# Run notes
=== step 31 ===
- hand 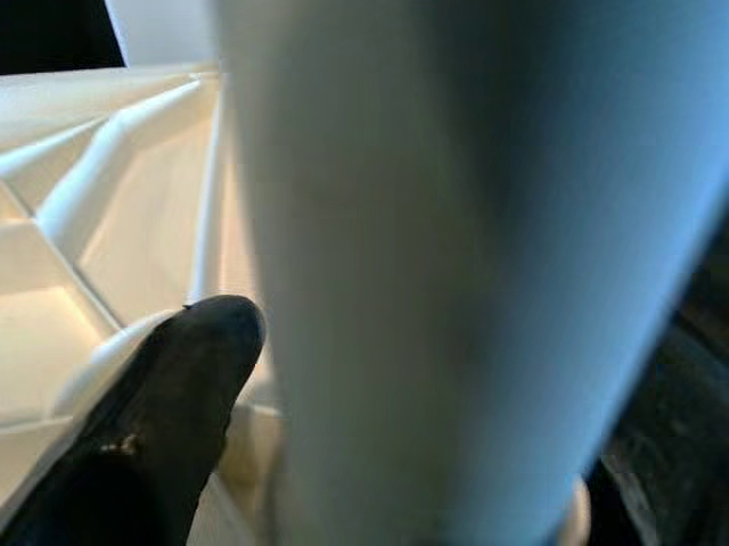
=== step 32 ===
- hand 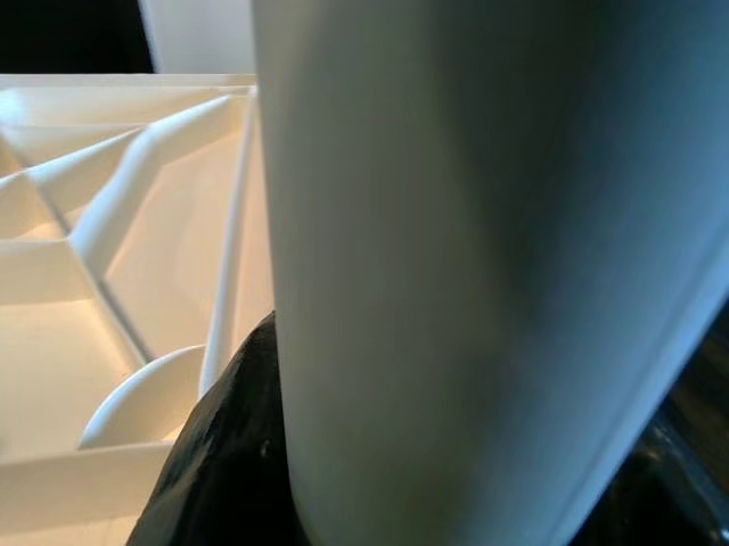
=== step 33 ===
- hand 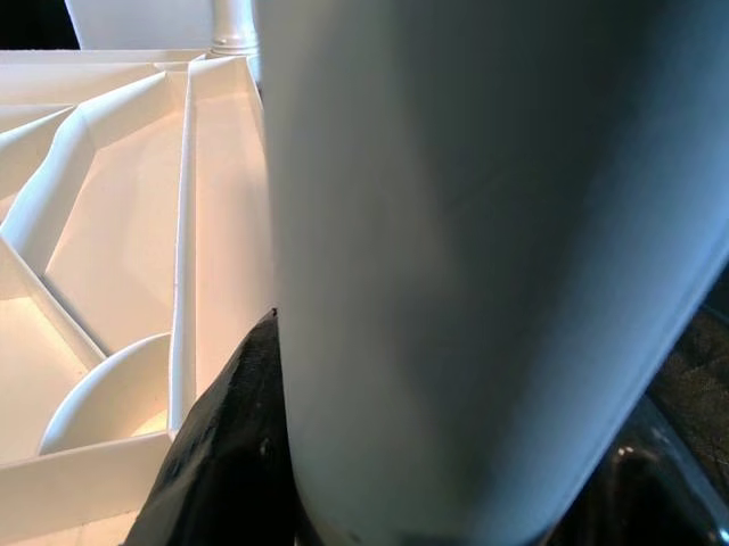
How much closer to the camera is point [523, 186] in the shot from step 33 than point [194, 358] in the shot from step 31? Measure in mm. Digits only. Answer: 26
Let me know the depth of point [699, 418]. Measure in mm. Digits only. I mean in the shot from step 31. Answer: 65
